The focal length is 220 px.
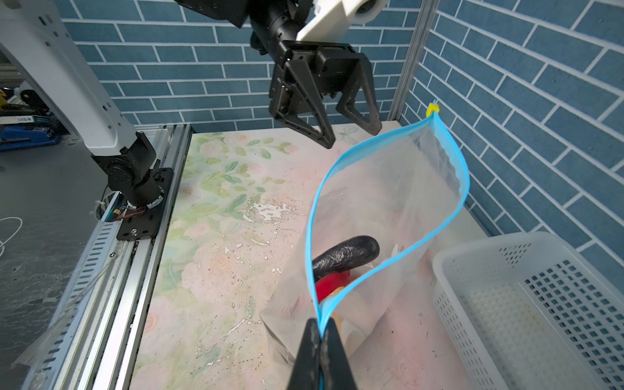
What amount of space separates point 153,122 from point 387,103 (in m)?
0.794

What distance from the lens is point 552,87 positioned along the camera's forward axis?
15.44 inches

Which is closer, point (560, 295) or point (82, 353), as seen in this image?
point (82, 353)

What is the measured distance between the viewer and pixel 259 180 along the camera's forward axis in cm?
57.6

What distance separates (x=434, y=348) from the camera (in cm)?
36.2

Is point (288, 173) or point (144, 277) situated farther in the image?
point (288, 173)

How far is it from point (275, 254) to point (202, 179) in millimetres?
287

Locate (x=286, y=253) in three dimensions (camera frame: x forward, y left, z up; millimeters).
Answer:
(451, 64, -94)

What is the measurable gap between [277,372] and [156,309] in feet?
0.747

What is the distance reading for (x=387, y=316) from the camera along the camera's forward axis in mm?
388

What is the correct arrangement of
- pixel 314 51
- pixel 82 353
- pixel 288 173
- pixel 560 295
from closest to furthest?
pixel 314 51, pixel 82 353, pixel 560 295, pixel 288 173

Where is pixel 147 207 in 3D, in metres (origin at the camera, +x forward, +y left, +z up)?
(0.483, 0.376, -0.006)

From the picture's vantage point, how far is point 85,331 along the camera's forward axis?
1.131 feet

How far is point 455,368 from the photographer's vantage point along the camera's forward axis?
34.6 cm

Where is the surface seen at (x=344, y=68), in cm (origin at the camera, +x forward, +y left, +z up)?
(23.3, -2.8, 13.4)

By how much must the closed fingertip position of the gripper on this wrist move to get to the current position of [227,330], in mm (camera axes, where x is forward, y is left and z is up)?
(264, 147, -142)

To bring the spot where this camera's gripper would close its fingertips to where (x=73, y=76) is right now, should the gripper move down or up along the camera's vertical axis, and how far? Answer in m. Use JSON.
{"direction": "up", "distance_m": 0.209}

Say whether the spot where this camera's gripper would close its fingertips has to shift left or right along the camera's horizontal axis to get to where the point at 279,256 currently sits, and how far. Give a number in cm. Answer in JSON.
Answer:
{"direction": "left", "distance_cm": 7.6}

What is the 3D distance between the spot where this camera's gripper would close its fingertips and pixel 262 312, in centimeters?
29.2

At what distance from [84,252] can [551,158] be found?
35.48 inches

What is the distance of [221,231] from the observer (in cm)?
47.2

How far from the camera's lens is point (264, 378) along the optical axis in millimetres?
323

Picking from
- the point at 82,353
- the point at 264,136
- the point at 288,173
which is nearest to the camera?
the point at 82,353

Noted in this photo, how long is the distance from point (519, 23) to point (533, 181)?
291mm

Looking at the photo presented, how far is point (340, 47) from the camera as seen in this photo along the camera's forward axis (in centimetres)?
22.8

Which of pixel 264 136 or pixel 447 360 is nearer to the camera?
pixel 447 360

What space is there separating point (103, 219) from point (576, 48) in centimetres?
92.8
